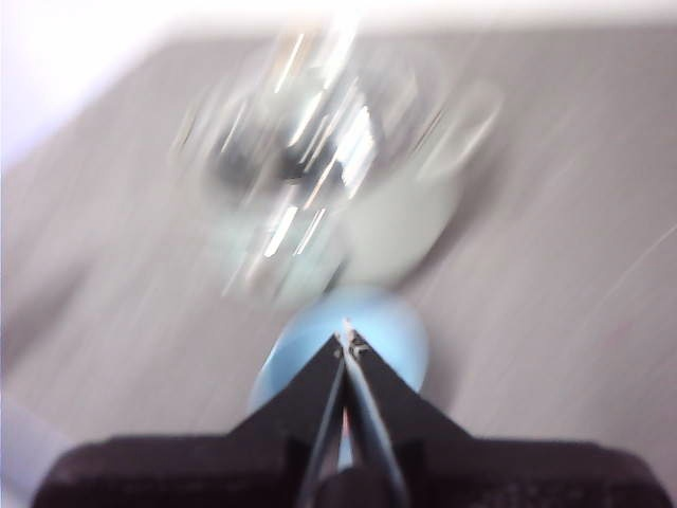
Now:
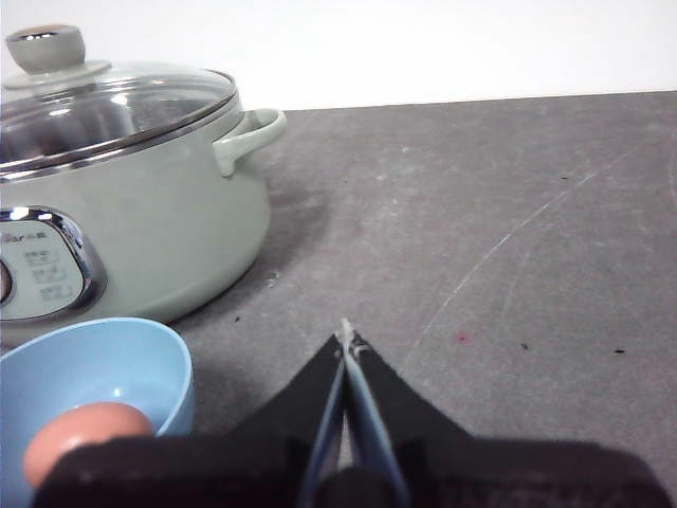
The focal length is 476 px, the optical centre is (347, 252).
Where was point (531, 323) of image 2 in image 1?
out of view
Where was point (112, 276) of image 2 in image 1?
[353, 259]
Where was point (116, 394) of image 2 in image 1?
hidden
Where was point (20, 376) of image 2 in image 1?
[303, 328]
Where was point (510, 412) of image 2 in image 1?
[655, 401]
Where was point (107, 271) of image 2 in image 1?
[350, 256]
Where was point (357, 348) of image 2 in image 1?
on the gripper
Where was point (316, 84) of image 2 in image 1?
out of view
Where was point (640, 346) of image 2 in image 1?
out of view
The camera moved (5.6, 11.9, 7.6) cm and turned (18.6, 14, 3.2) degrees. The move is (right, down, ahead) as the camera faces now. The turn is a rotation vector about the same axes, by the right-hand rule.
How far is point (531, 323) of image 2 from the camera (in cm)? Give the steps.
In image 1: out of view, so can't triangulate
Depth by eye ~ 30.9 cm
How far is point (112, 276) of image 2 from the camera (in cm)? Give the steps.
In image 1: (353, 259)
Lens distortion: small
With the camera's turn undone = (353, 259) rotated by (-18.6, -14, -3.2) degrees = (235, 426)
Shift in y = 426 - 276 = 150 px
Pixels from centre = 426 - 252 = 174 px
Depth = (focal length * move down - pixels from centre * move ahead) / shift = (476 * 11.9 - 174 * 7.6) / 150 = (5664.4 - 1322.4) / 150 = 4342 / 150 = 28.9 cm
